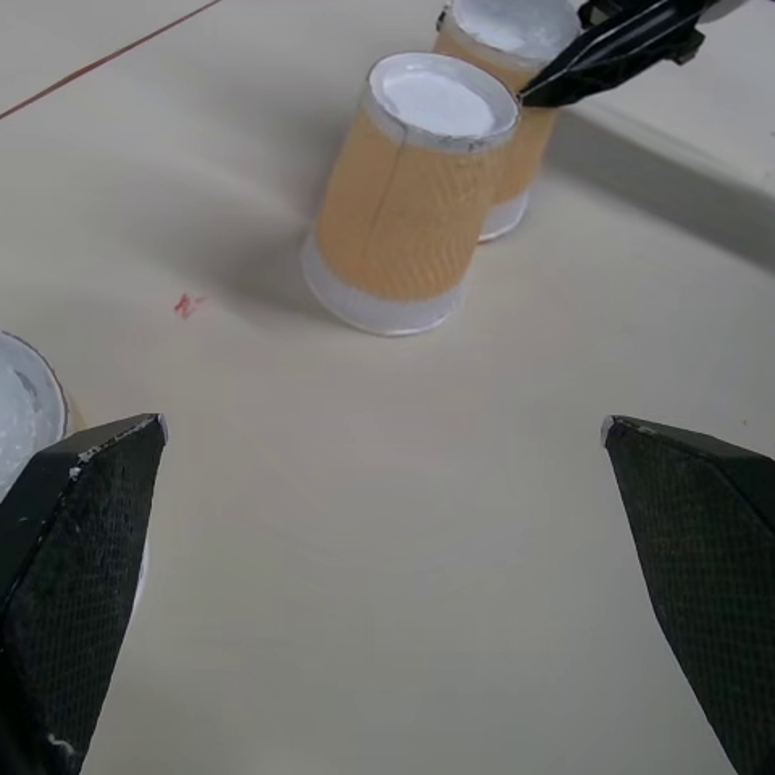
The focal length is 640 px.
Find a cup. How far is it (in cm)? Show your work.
Pixel: (393, 241)
Endpoints: (360, 328), (463, 62)
Apparent span = sqrt((463 - 360)^2 + (328 - 62)^2) = 285 px
True span: about 10.6 cm
Depth = focal length * true span / apparent span = 640 * 10.6 / 285 = 23.8 cm
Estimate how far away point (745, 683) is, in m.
0.07
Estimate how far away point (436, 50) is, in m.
0.28
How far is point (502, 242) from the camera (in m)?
0.31
